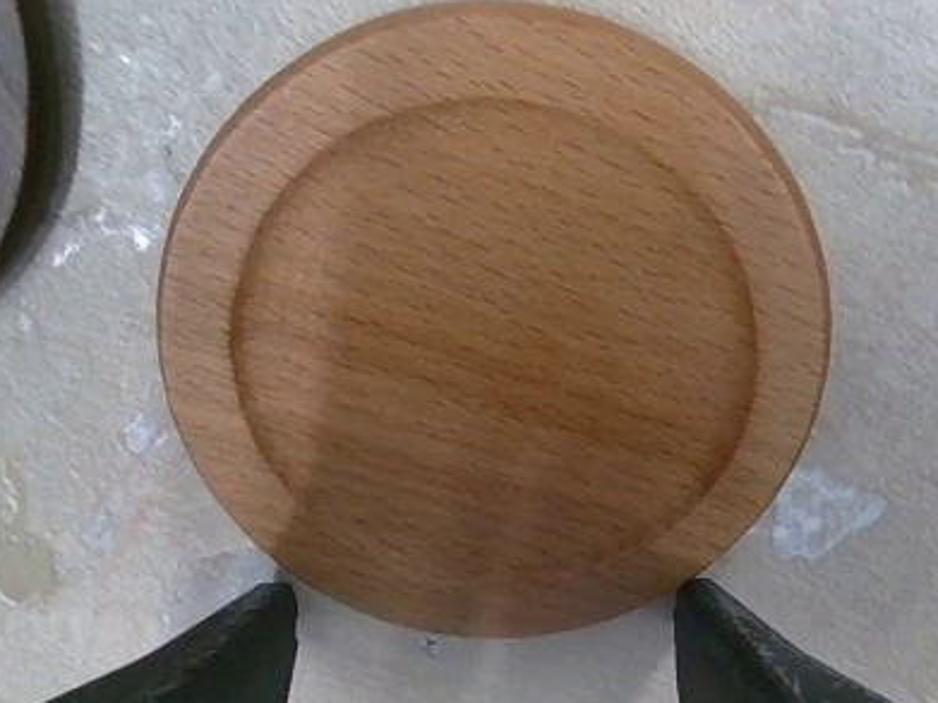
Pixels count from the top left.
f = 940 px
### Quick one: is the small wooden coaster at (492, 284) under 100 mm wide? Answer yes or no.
Yes

